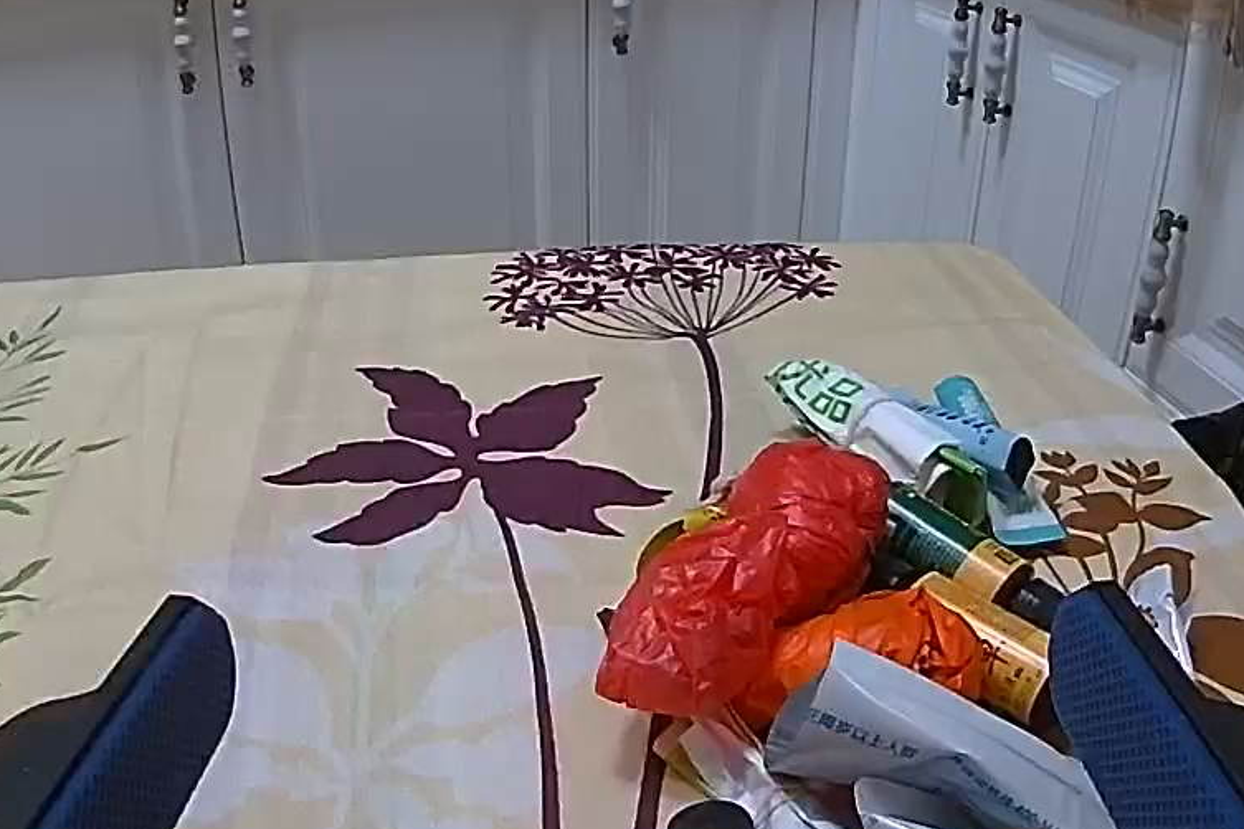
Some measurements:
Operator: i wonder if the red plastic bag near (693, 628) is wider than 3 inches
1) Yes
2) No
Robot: 2) No
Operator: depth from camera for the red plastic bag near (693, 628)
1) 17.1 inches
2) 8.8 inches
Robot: 2) 8.8 inches
